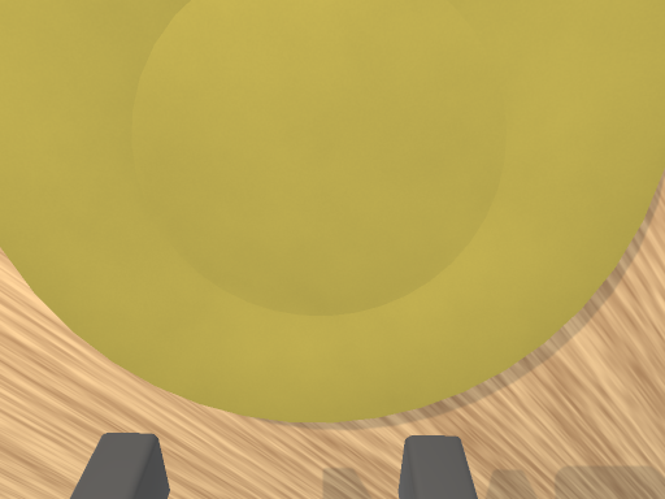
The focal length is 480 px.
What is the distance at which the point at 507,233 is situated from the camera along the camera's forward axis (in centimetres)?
17.8

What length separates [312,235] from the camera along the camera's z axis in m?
0.180

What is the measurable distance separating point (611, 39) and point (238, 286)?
150mm

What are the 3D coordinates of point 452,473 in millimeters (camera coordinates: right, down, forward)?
(26, 49, 105)

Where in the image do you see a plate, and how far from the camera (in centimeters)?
[325, 186], 17.0 centimeters

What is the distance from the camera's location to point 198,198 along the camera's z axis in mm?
171

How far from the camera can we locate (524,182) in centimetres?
16.9

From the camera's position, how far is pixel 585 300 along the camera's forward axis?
181 millimetres

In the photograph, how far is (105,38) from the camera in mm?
141

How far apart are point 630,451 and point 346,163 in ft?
0.725

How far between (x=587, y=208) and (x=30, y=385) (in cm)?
24.4

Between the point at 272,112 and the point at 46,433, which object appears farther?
the point at 46,433

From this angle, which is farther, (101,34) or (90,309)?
(90,309)

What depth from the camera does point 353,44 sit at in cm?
14.8

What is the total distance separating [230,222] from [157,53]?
6.0 cm

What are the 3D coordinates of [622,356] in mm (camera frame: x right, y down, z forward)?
(133, 49, 219)

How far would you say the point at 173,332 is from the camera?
19.0 cm

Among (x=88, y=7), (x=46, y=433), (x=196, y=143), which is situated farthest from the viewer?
(x=46, y=433)
